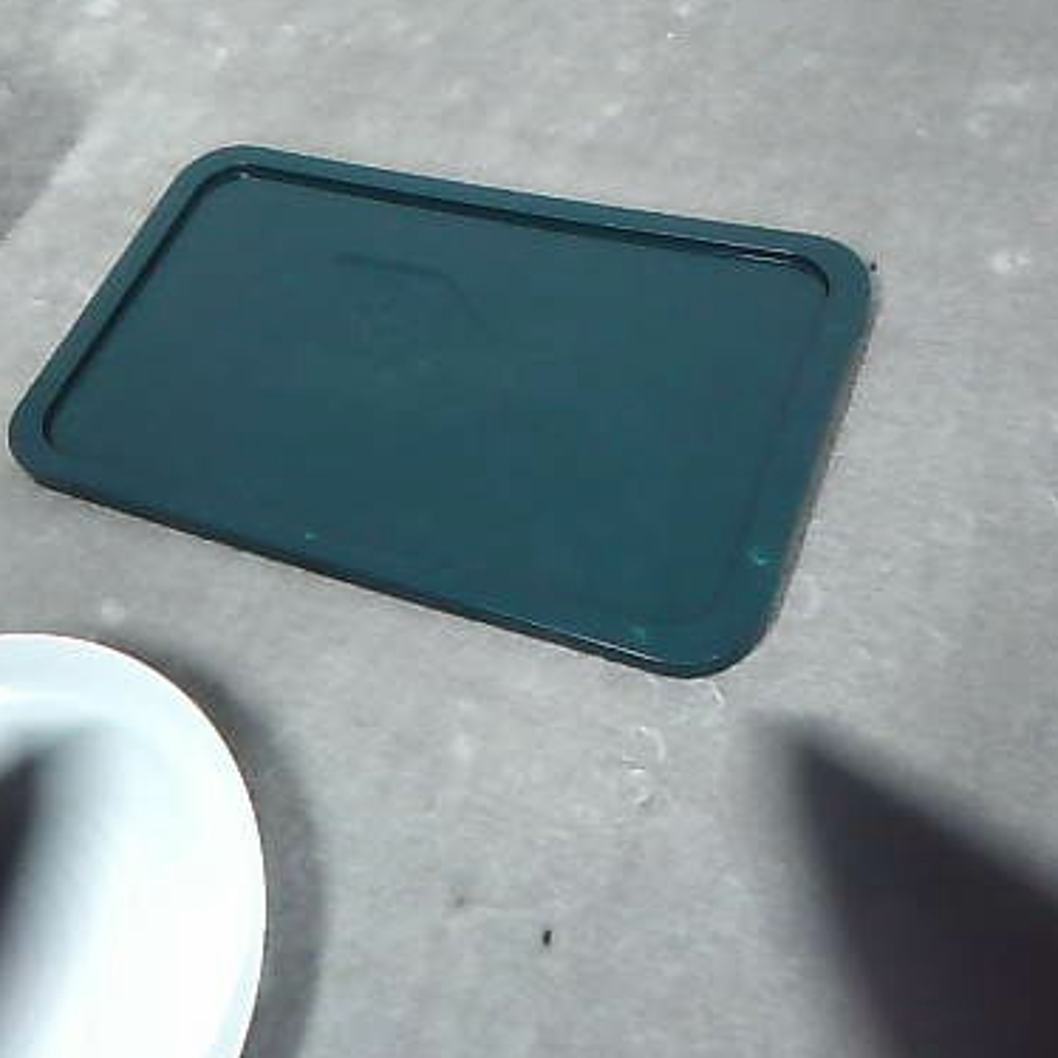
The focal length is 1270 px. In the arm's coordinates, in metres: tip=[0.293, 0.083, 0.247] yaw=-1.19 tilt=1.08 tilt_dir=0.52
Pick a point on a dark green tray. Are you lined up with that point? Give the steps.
Dark green tray: pixel (439, 400)
Going straight down, the gripper lands: below the picture
Error right in the picture ≈ -0.044 m
Error up in the picture ≈ 0.227 m
Picture right, in the arm's axes = (cos(yaw), sin(yaw)) = (cos(-1.19), sin(-1.19)) = (0.372, -0.928)
Picture up, in the arm's axes = (-sin(yaw), cos(yaw)) = (0.928, 0.372)
Move = error right · picture right + error up · picture up = -0.044 · (0.372, -0.928) + 0.227 · (0.928, 0.372) = (0.194, 0.125) m
New position = tip + move = (0.293, 0.083) + (0.194, 0.125) = (0.487, 0.208) m
Distance to move = √(0.194² + 0.125²) = 0.231 m
Lined up (within 0.02 m)? 0.231 ≥ 0.02, so no
